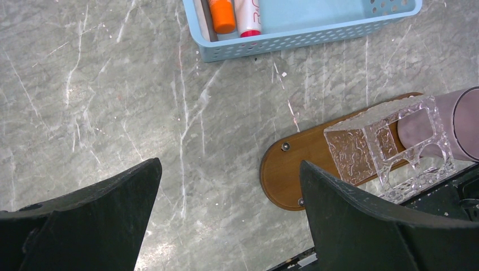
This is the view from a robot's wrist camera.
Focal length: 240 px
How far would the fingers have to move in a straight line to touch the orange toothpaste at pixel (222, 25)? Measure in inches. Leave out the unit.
9.2
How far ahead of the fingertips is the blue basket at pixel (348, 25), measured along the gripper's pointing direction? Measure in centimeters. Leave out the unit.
20.9
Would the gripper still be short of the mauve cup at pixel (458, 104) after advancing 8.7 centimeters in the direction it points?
yes
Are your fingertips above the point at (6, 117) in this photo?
no
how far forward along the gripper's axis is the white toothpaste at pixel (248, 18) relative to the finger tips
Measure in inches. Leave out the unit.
9.3
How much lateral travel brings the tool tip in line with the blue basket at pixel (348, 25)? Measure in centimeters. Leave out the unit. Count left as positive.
-13.6
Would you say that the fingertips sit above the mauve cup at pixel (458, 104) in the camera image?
no
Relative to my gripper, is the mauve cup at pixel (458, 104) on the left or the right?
right
